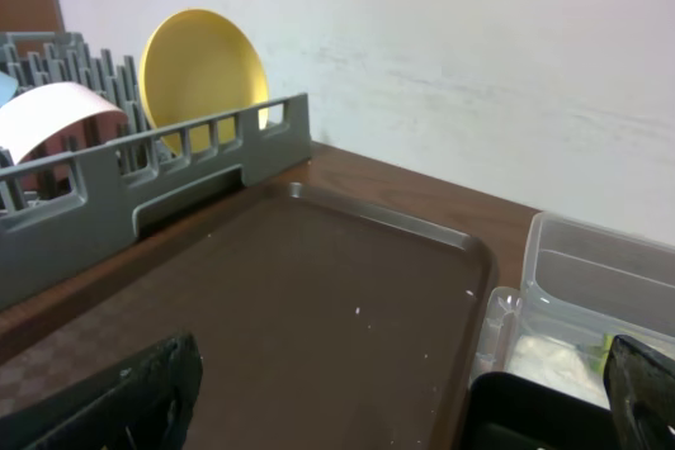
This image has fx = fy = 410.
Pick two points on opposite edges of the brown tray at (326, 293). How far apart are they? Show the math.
Physical size ≈ 32.5 cm
Opposite edges: (81, 316), (481, 316)
Size in the image = 481 − 81 = 400 px
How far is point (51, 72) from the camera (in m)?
0.68
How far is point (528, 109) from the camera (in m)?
0.56
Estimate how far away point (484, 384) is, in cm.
27.0
